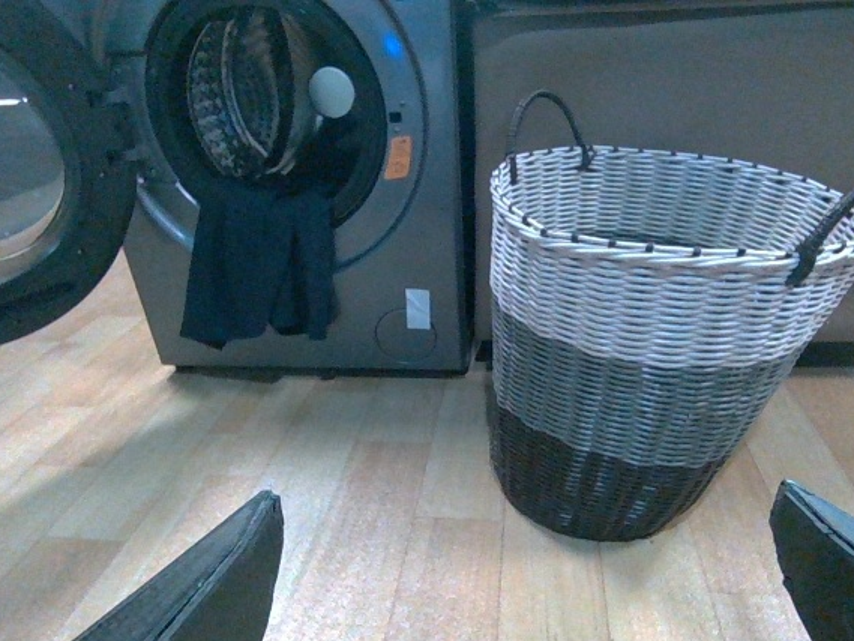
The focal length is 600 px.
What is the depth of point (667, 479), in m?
0.73
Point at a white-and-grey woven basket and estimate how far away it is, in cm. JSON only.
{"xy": [658, 332], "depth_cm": 61.3}
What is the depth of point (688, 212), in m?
0.89
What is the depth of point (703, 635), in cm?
68.4
